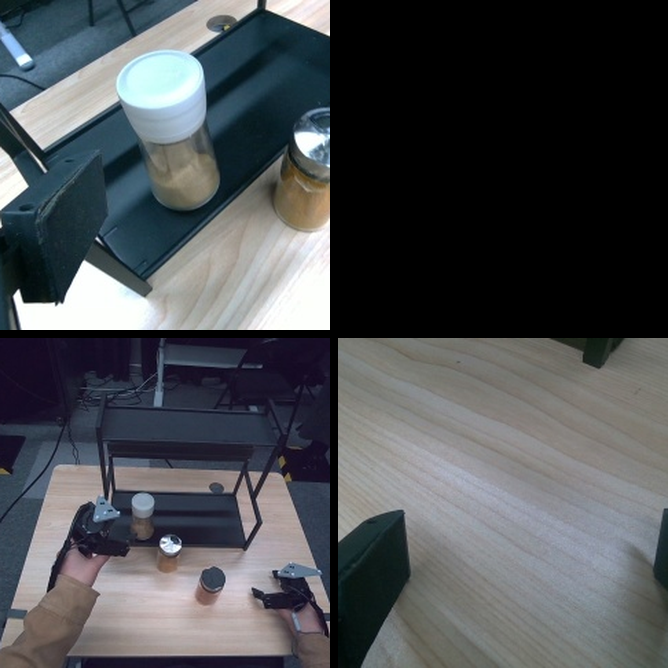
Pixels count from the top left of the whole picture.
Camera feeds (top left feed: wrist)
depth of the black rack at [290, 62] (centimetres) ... 38.8
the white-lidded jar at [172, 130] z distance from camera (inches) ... 8.0
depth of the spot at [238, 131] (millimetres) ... 337
